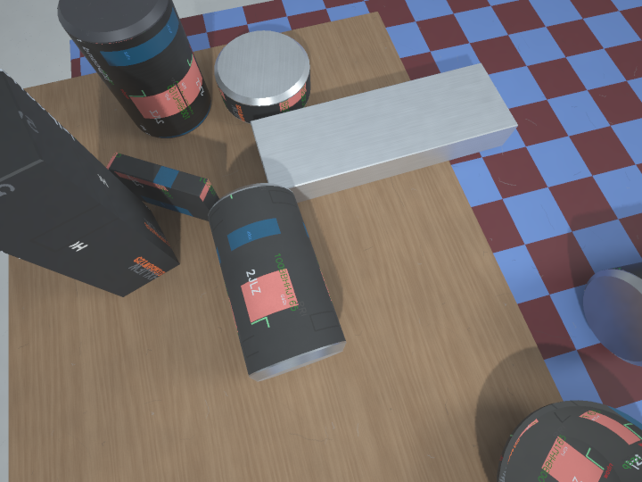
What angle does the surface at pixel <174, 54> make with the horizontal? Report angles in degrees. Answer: About 90 deg.
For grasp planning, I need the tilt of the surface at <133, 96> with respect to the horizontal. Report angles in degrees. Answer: About 90 deg.
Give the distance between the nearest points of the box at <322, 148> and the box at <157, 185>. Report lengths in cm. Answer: About 4.0cm.
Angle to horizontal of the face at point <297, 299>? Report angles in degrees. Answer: About 20 deg.
